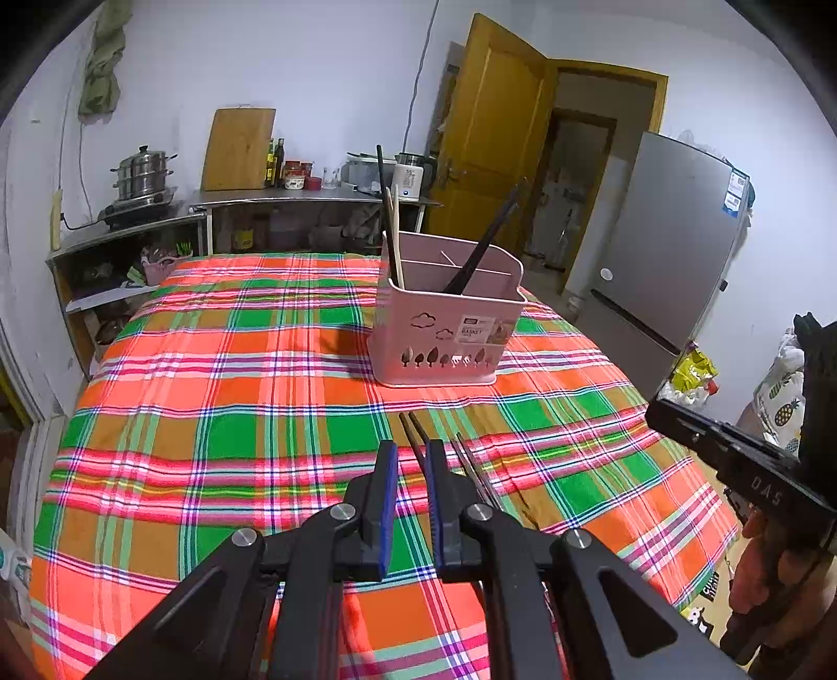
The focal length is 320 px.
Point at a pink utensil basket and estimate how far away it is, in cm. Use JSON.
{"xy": [450, 325], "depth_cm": 31.5}
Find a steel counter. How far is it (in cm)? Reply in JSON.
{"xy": [314, 196], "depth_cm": 119.7}
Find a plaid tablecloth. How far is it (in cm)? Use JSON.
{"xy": [220, 398], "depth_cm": 26.7}
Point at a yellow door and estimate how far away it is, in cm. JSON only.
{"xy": [492, 131], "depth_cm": 147.4}
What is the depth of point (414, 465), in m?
0.266
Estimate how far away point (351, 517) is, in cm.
7.8
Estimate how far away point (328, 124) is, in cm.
131.5
